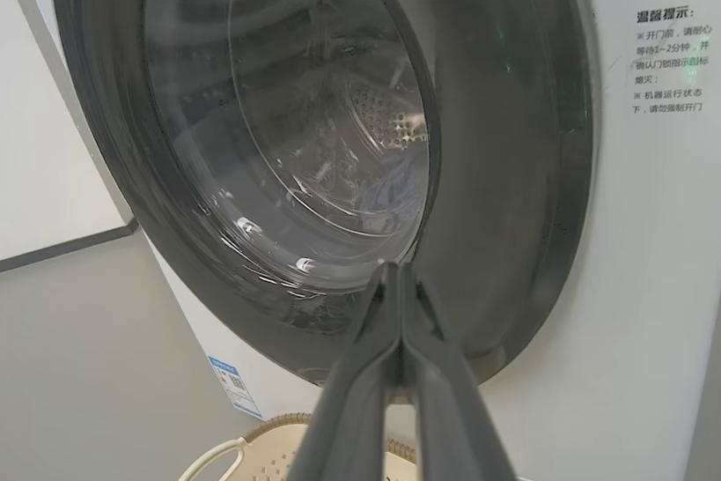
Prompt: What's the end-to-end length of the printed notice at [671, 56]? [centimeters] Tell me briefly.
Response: The physical length of the printed notice at [671, 56] comes to roughly 4.4 centimetres.

